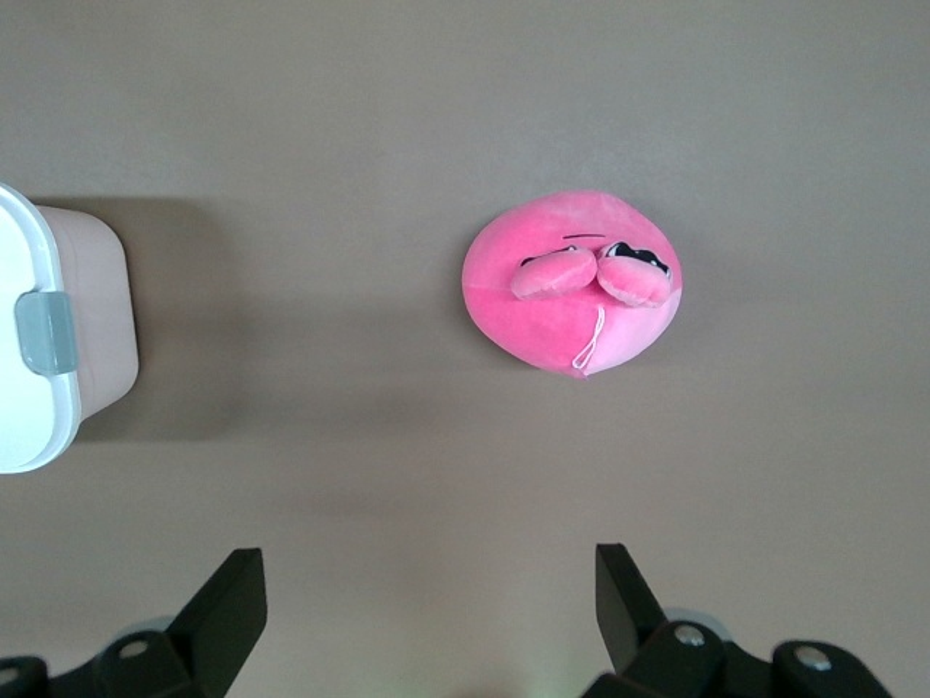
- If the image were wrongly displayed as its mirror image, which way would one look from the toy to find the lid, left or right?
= right
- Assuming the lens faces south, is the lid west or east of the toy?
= east
